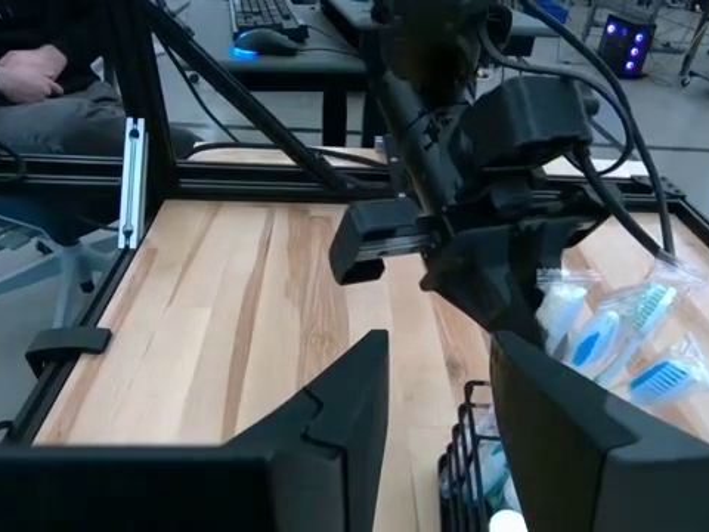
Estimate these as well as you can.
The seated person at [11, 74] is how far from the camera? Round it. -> Around 45 in.
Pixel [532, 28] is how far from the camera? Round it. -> Around 40 in.
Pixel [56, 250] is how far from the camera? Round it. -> Around 64 in.
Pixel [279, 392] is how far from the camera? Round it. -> Around 16 in.
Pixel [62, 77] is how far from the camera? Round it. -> Around 49 in.
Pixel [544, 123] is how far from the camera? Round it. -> Around 9 in.
